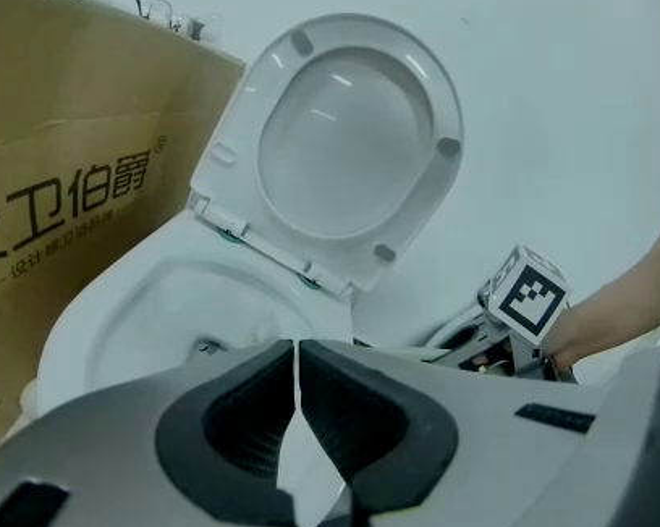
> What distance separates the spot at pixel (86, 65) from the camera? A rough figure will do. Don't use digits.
eleven centimetres
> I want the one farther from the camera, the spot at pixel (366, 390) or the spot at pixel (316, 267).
the spot at pixel (316, 267)
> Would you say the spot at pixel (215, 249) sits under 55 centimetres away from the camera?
yes
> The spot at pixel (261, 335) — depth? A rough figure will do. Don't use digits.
forty-four centimetres
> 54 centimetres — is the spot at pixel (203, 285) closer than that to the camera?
yes
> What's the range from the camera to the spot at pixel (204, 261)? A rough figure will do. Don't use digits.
thirty-five centimetres
